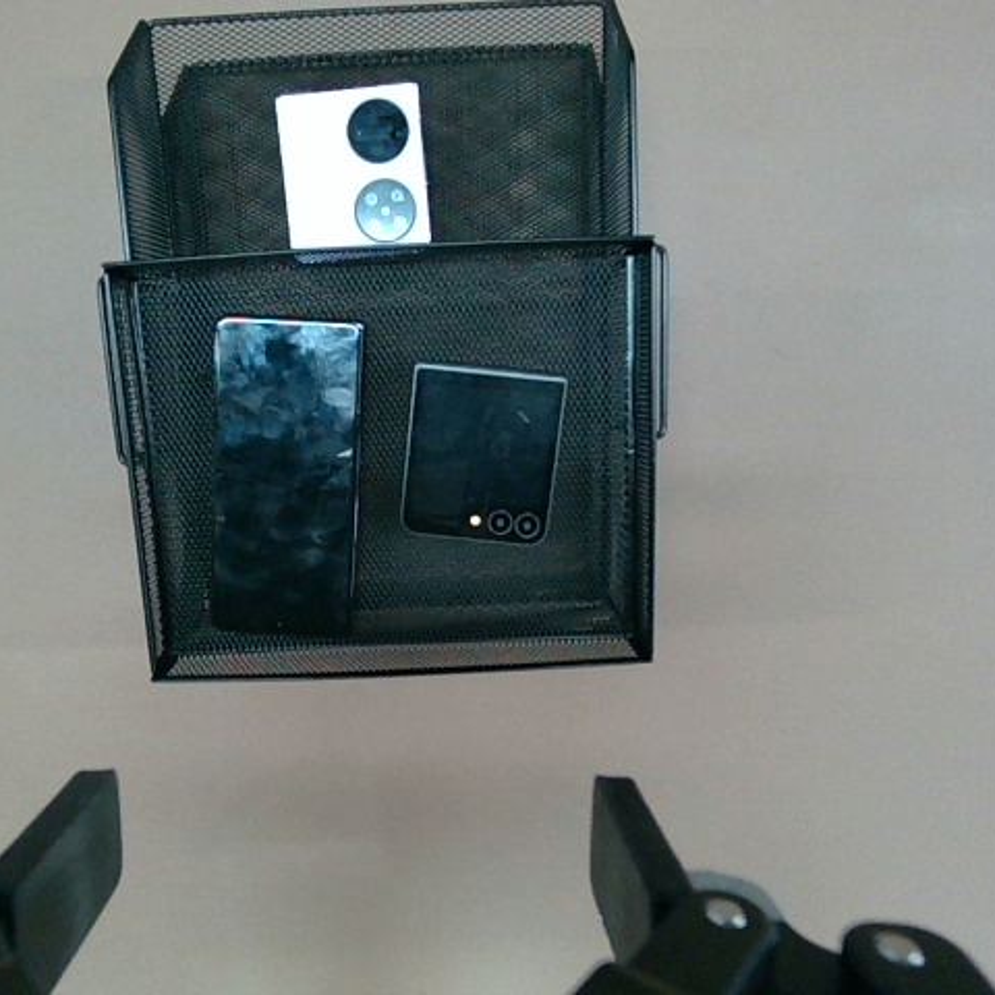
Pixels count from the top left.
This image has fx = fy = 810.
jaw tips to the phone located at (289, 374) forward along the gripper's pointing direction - 232 millimetres
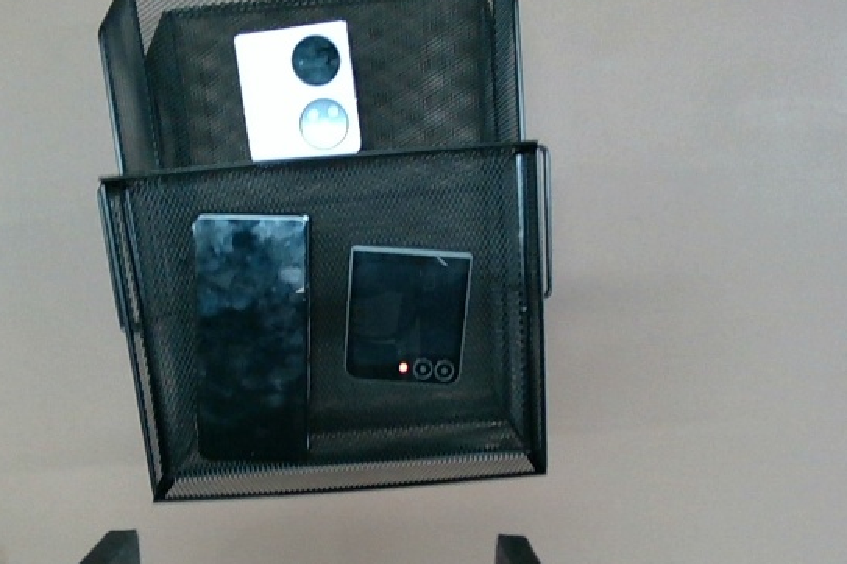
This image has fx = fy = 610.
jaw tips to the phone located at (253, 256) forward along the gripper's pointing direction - 212 millimetres
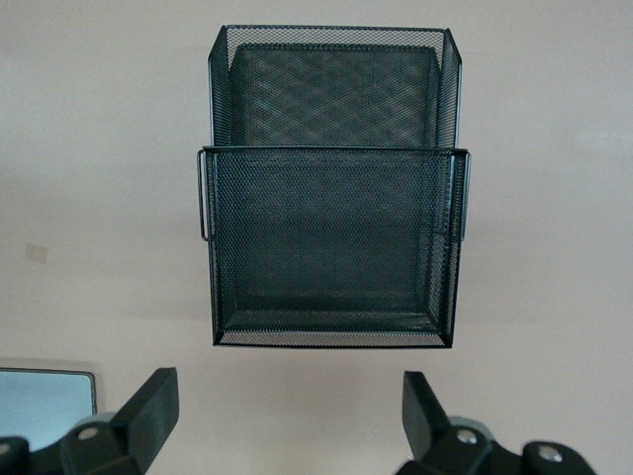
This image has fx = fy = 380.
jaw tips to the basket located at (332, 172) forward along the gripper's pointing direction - 356 millimetres
